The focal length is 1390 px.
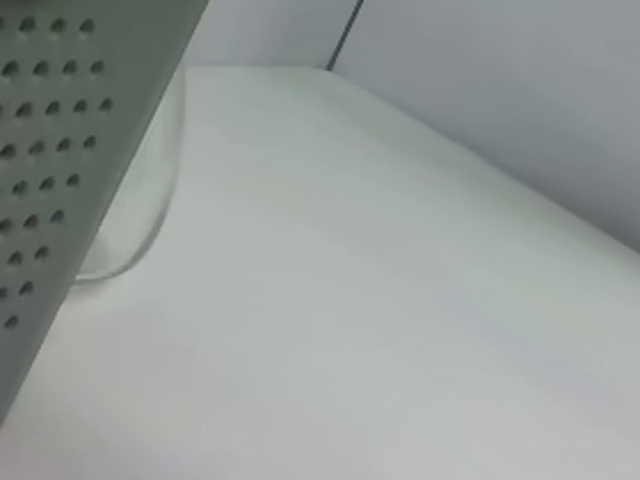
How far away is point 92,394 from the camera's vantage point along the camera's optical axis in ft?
1.503

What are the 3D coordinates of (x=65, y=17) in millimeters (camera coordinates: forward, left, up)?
(290, 54, 47)

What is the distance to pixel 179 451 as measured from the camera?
45.2cm

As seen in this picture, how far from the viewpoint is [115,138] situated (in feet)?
1.107

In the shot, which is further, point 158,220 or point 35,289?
point 158,220

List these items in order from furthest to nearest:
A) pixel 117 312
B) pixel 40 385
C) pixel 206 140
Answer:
pixel 206 140 → pixel 117 312 → pixel 40 385

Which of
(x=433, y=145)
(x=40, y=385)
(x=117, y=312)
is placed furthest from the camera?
(x=433, y=145)

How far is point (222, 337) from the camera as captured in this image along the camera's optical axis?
1.765 ft

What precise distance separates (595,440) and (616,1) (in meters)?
0.401

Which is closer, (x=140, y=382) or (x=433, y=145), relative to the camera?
(x=140, y=382)

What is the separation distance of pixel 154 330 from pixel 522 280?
0.298 m

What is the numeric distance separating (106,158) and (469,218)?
0.502 metres

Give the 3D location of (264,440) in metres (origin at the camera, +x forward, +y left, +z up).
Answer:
(0.481, 0.019, -0.068)

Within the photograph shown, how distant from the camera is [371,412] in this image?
53.5 cm

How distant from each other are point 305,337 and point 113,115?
255 mm

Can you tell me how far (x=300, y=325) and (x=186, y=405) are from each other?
0.354ft

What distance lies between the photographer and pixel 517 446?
56.4cm

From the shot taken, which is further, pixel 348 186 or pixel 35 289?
pixel 348 186

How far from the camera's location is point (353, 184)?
0.784 metres

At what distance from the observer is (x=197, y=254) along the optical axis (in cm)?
59.8

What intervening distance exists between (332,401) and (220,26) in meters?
0.391

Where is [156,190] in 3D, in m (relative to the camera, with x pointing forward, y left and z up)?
(0.533, 0.063, 0.019)

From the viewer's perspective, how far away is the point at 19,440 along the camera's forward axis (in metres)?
0.418
